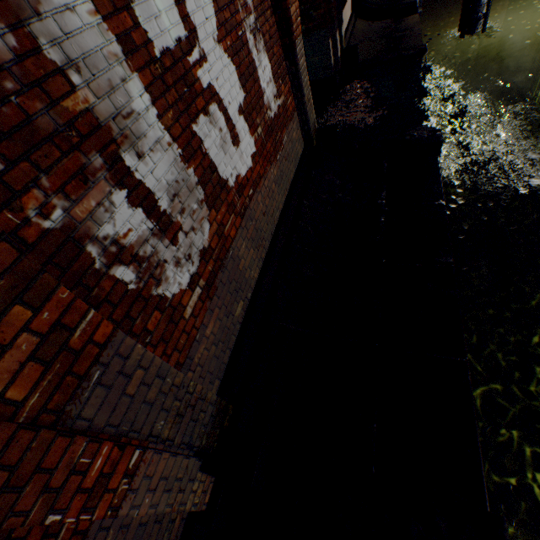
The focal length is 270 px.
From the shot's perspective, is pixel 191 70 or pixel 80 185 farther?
pixel 191 70

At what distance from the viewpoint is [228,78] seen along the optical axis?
2734 millimetres

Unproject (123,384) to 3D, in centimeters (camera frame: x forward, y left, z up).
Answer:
(150, 81, -63)

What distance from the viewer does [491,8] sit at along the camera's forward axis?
579 inches

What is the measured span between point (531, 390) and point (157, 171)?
30.1 ft

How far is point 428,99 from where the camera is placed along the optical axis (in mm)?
15219

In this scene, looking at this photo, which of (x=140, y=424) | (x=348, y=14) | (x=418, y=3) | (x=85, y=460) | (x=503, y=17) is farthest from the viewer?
(x=503, y=17)

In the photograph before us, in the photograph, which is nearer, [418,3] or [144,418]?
[144,418]

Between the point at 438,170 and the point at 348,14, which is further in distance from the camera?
the point at 348,14

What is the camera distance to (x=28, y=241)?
125 centimetres

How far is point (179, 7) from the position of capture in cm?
209

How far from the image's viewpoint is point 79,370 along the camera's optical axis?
1270 millimetres

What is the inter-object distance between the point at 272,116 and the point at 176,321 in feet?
10.2

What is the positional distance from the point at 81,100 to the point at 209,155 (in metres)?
1.14

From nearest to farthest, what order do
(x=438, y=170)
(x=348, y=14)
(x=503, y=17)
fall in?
(x=438, y=170)
(x=348, y=14)
(x=503, y=17)

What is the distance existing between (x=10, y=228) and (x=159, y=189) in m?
0.93

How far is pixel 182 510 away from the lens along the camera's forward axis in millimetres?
2121

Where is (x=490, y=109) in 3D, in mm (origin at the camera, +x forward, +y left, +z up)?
(12961, -10592, 7716)

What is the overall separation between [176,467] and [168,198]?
2032mm

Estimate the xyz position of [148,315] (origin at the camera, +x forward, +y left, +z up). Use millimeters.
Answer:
(1891, 854, -322)

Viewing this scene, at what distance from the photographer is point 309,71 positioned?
319 inches

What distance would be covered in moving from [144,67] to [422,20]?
21.5m

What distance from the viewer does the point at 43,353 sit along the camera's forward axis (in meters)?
1.12
